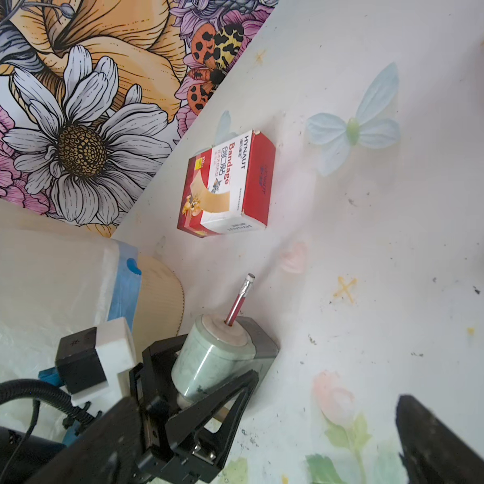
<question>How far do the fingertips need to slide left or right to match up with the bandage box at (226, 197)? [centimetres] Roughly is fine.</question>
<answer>Left by 5 cm.</answer>
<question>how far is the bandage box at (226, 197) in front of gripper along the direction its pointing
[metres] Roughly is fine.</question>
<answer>Approx. 0.26 m.</answer>
